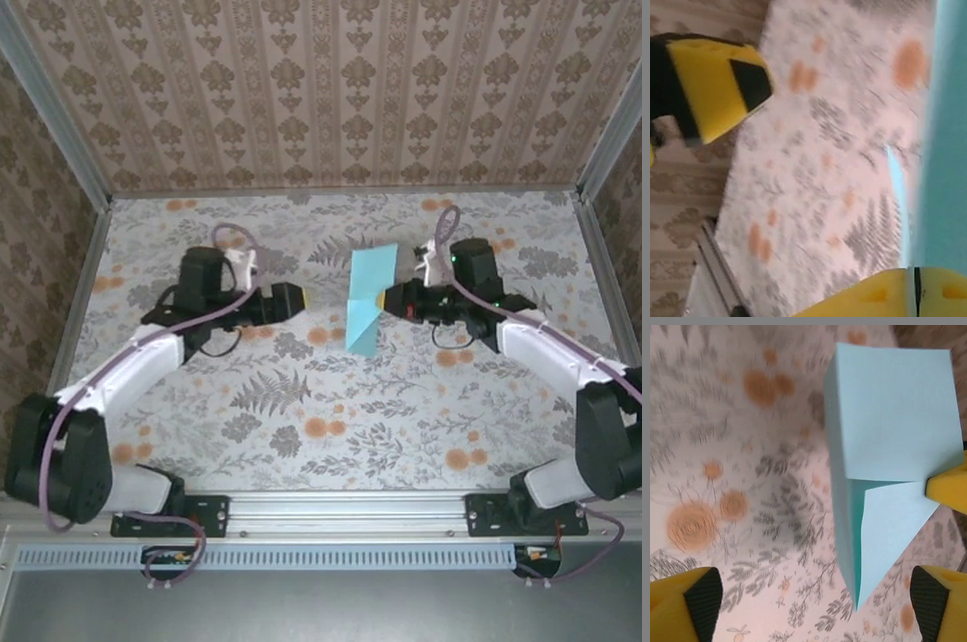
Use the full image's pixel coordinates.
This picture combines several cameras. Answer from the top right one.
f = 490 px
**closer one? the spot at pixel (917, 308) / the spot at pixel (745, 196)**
That would be the spot at pixel (917, 308).

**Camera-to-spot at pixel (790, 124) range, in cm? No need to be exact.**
Its depth is about 57 cm.

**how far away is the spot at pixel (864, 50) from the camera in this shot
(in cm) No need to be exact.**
The spot at pixel (864, 50) sits about 44 cm away.

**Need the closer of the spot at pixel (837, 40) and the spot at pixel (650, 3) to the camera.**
That's the spot at pixel (837, 40).

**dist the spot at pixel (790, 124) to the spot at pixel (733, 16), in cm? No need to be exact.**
Around 25 cm.

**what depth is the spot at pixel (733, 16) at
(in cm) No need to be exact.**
The depth is 74 cm.

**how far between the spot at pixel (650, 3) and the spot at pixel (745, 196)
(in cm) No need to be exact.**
About 29 cm, straight-line.

